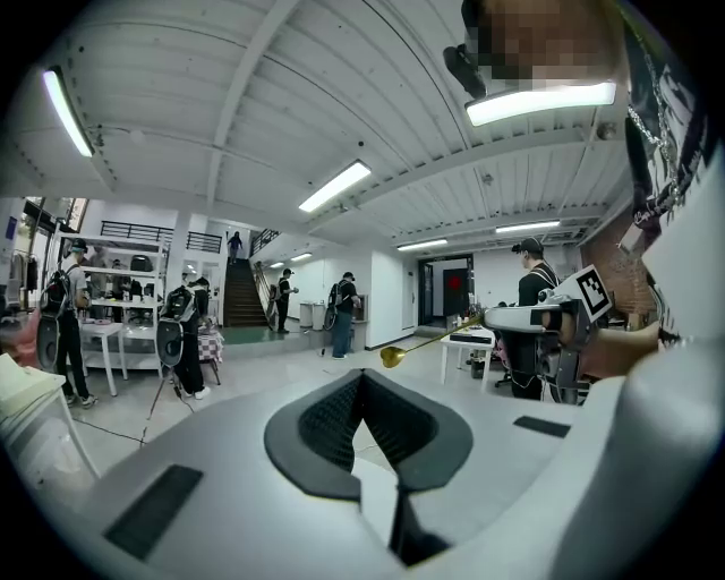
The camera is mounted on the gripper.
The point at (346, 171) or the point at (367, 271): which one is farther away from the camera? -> The point at (367, 271)
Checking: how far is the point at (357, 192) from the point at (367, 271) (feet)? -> 6.2 ft
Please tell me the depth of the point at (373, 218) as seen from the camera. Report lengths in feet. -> 11.0 ft
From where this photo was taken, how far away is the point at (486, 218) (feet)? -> 9.6 ft
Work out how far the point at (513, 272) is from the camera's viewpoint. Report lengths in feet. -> 12.7 ft
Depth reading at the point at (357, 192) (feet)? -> 8.2 ft
